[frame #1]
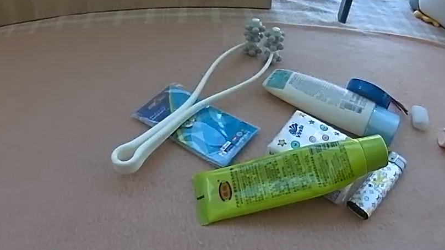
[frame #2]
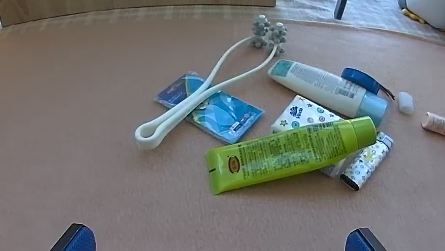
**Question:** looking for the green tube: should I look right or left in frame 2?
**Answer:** right

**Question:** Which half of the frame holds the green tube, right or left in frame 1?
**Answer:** right

